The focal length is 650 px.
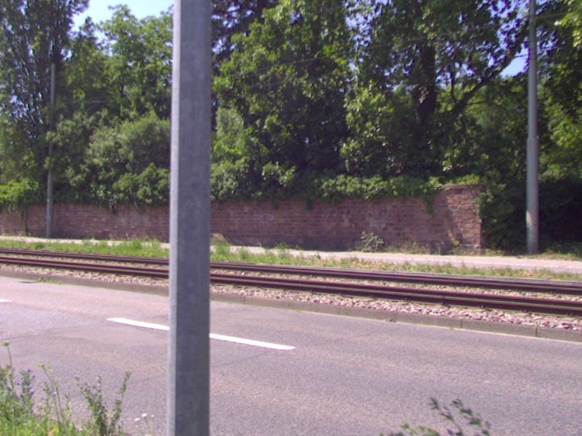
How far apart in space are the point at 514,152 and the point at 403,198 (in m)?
5.63

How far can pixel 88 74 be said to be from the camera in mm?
47497

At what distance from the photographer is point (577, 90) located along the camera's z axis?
25101mm

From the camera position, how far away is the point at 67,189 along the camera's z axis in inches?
1457

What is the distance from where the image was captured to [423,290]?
47.2 feet

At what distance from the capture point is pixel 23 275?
1764 cm

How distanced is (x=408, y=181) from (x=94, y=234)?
19.6 meters

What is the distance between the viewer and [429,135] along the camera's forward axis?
25.4 meters

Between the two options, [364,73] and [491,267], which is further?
[364,73]

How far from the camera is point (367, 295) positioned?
13634 millimetres

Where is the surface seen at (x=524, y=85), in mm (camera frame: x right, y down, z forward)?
(9125, -5110, 26577)

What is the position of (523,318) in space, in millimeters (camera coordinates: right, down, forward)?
(3445, 1461, 10182)

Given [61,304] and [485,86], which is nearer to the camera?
[61,304]

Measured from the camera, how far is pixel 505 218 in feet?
73.0

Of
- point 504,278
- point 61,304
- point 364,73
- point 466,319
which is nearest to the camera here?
point 466,319

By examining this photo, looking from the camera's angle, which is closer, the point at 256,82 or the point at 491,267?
the point at 491,267

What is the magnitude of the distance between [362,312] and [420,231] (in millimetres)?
13006

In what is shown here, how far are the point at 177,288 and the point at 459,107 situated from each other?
803 inches

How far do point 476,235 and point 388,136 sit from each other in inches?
184

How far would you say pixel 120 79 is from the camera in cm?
4746

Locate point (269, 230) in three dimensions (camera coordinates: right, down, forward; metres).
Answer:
(-0.97, 0.52, 27.83)

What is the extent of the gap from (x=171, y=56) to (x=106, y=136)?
35541mm

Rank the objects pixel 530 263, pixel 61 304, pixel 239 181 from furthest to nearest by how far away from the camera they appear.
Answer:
pixel 239 181 > pixel 530 263 > pixel 61 304
